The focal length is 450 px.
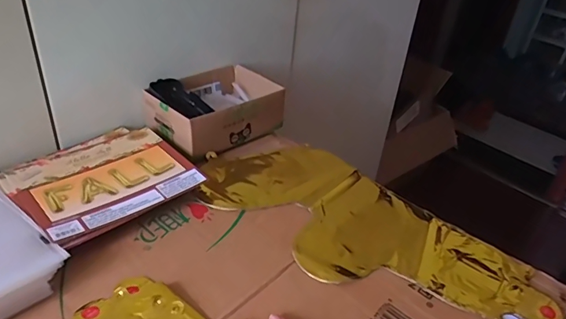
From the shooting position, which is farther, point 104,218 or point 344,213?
point 344,213

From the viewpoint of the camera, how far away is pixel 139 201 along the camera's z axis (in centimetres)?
53.3

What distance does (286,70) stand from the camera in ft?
2.958

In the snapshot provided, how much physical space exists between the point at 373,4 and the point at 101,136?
1.237 metres

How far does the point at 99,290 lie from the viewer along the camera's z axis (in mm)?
448

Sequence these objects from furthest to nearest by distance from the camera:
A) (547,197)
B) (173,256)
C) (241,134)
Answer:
(547,197), (241,134), (173,256)

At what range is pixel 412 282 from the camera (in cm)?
49.6

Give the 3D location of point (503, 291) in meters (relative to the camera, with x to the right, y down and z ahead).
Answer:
(0.245, 0.147, 0.499)

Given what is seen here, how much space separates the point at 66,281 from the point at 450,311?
15.66 inches

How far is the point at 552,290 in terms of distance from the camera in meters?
0.516

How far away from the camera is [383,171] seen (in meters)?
2.159

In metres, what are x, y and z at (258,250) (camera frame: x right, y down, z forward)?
(-0.028, 0.106, 0.517)

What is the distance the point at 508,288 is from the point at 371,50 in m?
1.403

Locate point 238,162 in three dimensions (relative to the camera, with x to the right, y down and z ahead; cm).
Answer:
(-6.5, 0.5, 66.0)

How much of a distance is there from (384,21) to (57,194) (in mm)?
1404

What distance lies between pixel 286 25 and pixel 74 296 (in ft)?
1.975

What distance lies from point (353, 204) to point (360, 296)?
0.451 ft

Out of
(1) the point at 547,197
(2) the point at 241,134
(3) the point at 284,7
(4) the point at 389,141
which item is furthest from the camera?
(1) the point at 547,197

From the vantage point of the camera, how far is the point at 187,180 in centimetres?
56.9

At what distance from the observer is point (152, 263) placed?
19.17 inches

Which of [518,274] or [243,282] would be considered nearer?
[243,282]

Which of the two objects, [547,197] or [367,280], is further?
[547,197]

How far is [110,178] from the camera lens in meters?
0.563
